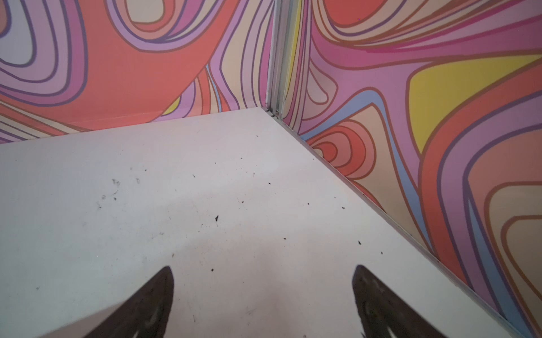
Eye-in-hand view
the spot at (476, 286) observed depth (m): 0.231
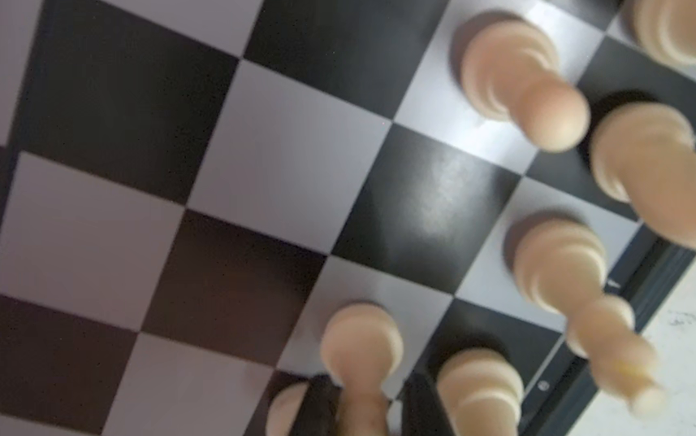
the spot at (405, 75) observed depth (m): 0.088
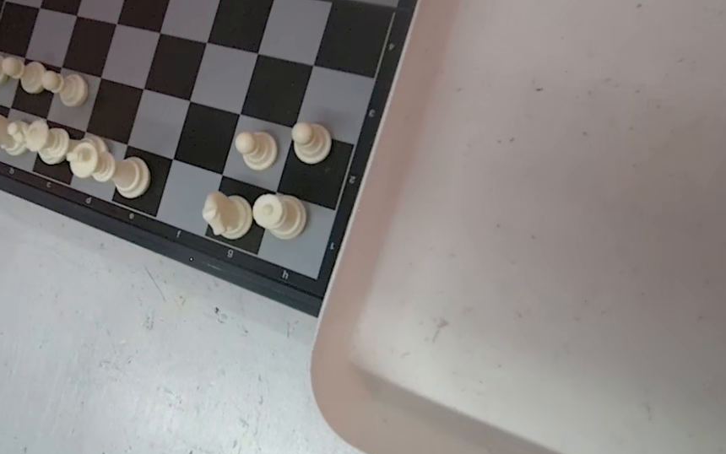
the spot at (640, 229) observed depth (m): 0.237
